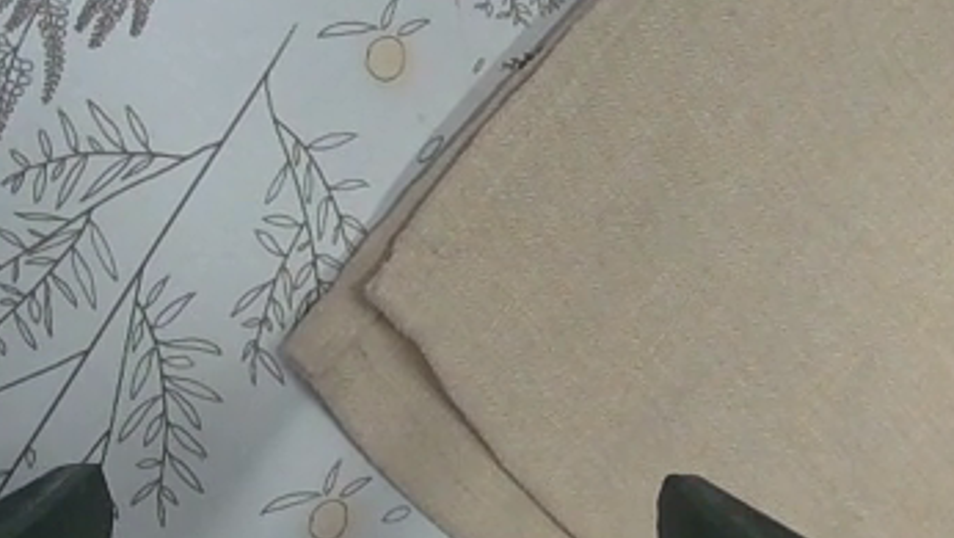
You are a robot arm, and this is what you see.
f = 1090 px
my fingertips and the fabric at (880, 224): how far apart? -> About 17.6 cm.
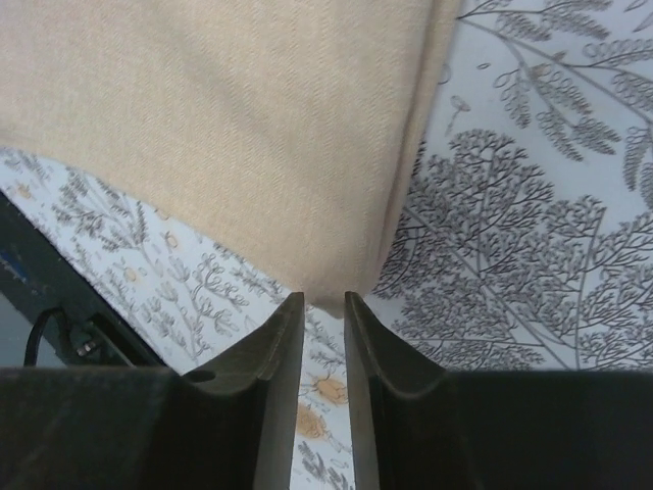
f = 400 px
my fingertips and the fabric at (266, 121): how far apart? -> About 7.1 cm.
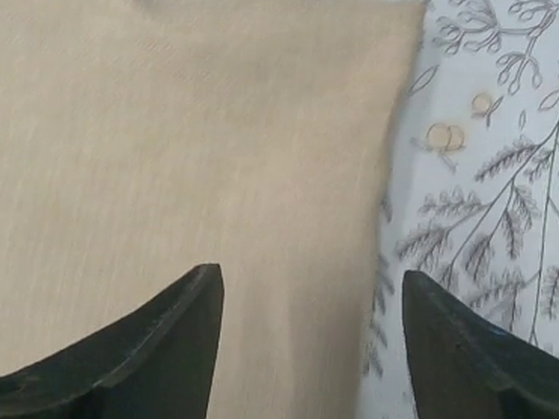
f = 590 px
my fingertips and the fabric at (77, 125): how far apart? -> About 11.4 cm.
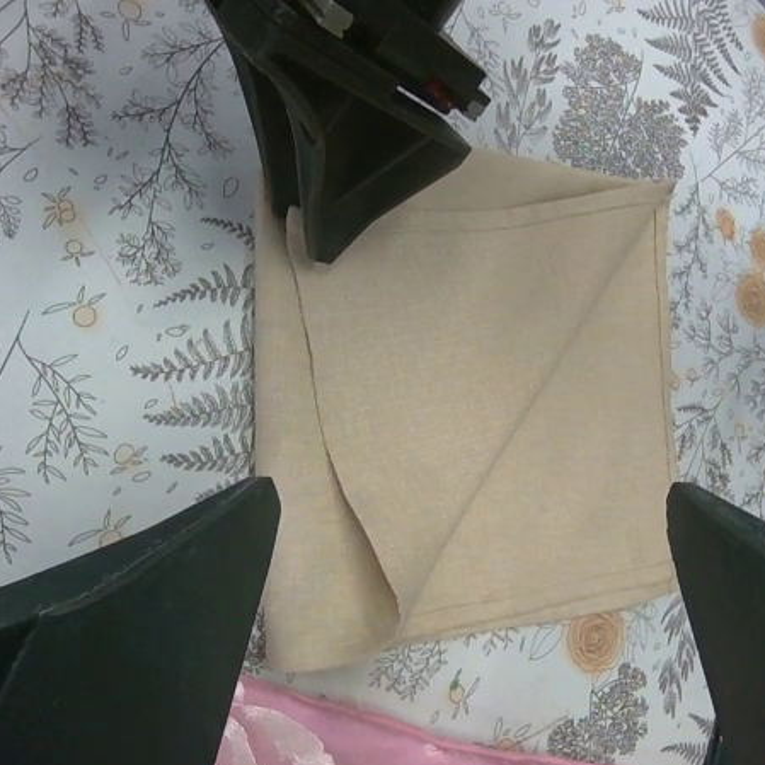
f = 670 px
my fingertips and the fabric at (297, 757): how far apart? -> About 17.2 cm.
